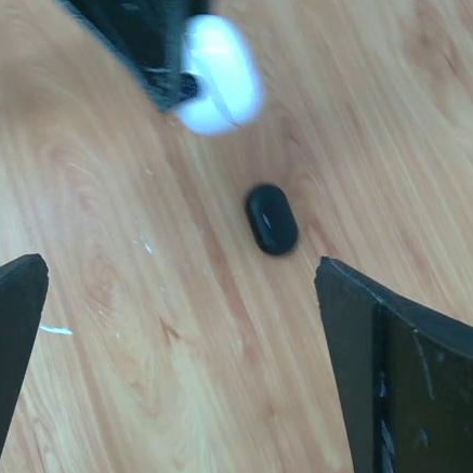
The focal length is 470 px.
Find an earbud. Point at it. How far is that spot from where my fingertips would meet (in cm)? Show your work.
Where the fingertips would meet: pixel (179, 268), depth ≈ 14.9 cm
Earbud: pixel (220, 83), depth ≈ 20.7 cm
Ahead = object depth − fingertip depth = 20.7 − 14.9 = 5.8 cm
Right of the fingertips ≈ 1.6 cm
Down from the fingertips ≈ -7.5 cm
Straight-line distance = √(ahead² + right² + down²) = √(5.8² + 1.6² + (-7.5)²) = 9.6 cm
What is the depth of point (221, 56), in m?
0.20
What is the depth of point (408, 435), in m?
0.08
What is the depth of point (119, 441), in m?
0.39
